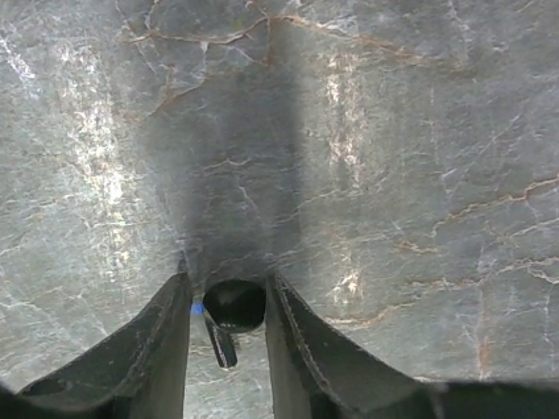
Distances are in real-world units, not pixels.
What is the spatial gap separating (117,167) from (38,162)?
22 millimetres

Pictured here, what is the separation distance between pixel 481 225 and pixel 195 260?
0.266 ft

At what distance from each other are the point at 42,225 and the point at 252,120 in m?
0.07

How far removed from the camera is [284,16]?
126 mm

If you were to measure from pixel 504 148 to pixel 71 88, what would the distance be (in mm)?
114

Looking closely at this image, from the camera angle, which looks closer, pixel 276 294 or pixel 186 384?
pixel 276 294

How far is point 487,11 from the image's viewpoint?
0.13 metres

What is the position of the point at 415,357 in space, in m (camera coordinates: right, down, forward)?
(0.042, 0.046, 0.164)

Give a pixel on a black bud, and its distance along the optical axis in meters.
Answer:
(236, 305), 0.148 meters

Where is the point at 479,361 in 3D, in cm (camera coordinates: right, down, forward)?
(6.2, 4.8, 16.6)

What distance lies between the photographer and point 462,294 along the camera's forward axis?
15.7 centimetres

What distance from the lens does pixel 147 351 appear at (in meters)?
0.09

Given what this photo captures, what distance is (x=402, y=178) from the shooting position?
143 millimetres

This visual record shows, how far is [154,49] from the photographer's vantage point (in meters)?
0.13

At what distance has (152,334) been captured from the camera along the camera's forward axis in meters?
0.10

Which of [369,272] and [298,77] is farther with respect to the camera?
[369,272]

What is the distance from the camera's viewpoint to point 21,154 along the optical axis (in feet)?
0.44
